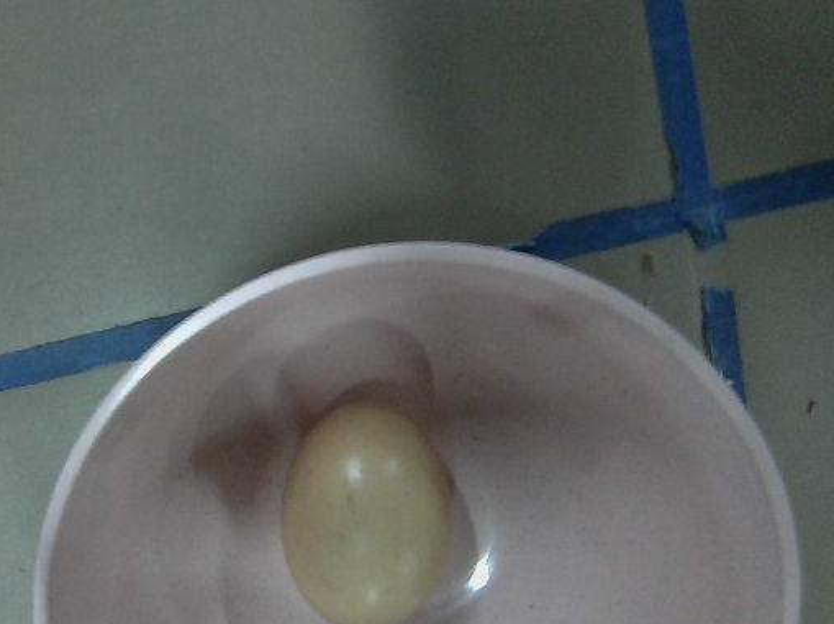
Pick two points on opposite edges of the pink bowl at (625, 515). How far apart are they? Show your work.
True size ≈ 14.4 cm
Edge pixels: (48, 515), (790, 515)
Size in the image = 790 - 48 = 742 px
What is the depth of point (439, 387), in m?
0.20
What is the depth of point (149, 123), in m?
0.20
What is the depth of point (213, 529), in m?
0.20
